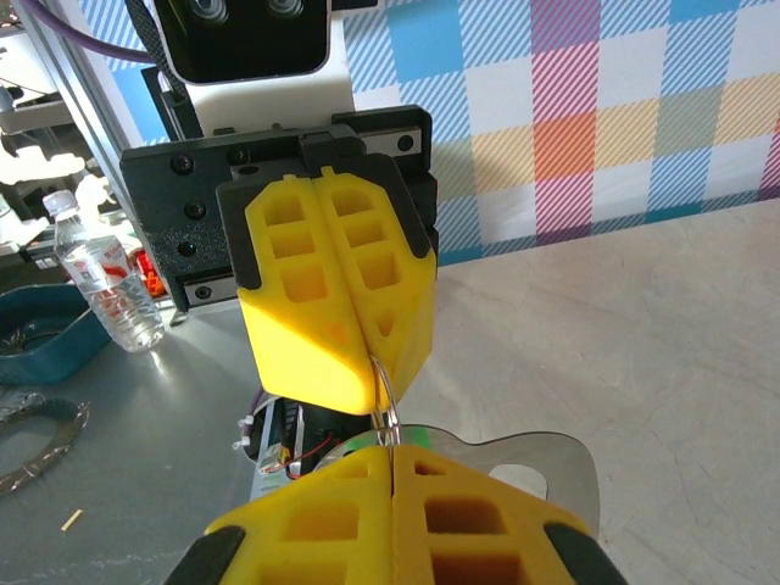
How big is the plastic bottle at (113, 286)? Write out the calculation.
Actual size ~ 23.1 cm
Endpoints: (50, 194), (153, 345)
Size in the image = sqrt((153 - 50)**2 + (345 - 194)**2) = 183 px
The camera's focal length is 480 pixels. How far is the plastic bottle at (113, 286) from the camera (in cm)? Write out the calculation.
Depth = focal length * actual size / size in the image = 480 * 23.1 / 183 = 60.6 cm
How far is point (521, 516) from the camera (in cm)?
6.5
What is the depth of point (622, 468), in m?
0.392
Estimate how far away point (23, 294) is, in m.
0.776
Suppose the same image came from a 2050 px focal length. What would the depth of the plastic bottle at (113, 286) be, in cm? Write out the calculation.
Depth = focal length * actual size / size in the image = 2050 * 23.1 / 183 = 258.8 cm
